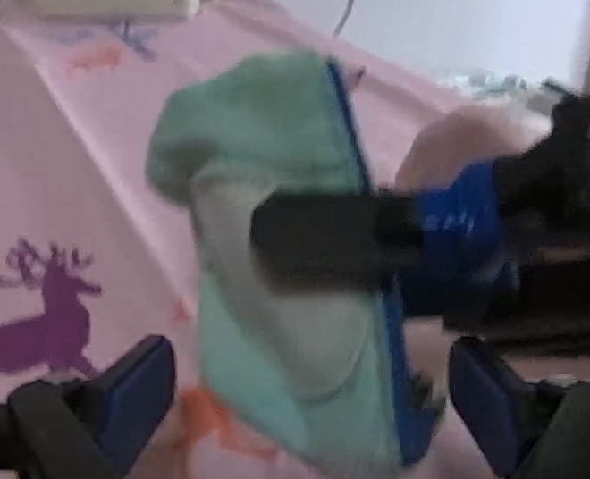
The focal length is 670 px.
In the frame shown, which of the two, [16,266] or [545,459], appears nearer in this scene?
[545,459]

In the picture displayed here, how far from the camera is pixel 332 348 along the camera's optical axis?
130 millimetres

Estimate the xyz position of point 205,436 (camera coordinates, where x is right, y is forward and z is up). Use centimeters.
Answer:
(-2.6, 18.2, -5.6)

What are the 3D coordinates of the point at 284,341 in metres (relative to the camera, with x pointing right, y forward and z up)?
(-0.002, 0.134, -0.021)

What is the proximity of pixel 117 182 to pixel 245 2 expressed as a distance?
463 millimetres

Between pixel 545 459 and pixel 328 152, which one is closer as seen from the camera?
pixel 545 459

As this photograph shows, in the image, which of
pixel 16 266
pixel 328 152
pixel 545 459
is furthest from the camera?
pixel 16 266

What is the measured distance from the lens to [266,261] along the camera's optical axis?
0.431 ft

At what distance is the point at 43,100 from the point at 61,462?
357 mm

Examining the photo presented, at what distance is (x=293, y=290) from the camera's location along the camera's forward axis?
5.22 inches

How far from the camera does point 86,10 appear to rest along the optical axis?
0.60 meters

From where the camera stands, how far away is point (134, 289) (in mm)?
239

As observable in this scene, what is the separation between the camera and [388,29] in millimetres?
979

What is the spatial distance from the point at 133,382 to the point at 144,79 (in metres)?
0.38

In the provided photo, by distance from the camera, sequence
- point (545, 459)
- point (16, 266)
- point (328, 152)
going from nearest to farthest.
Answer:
1. point (545, 459)
2. point (328, 152)
3. point (16, 266)

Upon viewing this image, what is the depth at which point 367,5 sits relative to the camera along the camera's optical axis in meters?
0.93

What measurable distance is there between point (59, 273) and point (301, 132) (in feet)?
0.47

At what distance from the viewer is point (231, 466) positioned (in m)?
0.17

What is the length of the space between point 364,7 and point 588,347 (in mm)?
851

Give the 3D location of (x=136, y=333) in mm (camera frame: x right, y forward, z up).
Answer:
(-53, 218, -32)

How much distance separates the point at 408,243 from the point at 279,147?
1.40 inches

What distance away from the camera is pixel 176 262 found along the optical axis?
0.26 meters
